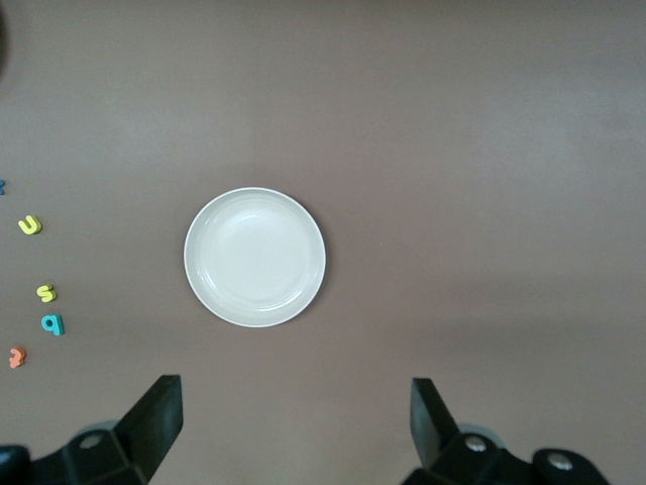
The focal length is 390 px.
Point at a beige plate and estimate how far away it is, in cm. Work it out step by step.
Position in the image: (254, 257)
Edges: (184, 257), (326, 257)
Size in pixels = 326 - 184 = 142 px
Physical size ≈ 20.2 cm
Depth = focal length · physical size / size in pixels = 390 · 20.2 / 142 = 55.5 cm
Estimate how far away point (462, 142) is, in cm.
54.0
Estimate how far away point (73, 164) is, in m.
0.559
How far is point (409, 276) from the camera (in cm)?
56.8
